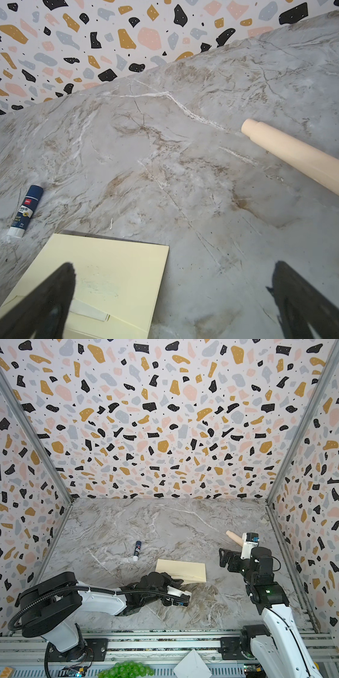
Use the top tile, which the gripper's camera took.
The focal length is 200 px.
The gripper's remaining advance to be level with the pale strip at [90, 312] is 8.4 centimetres.
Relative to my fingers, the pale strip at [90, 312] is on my left.
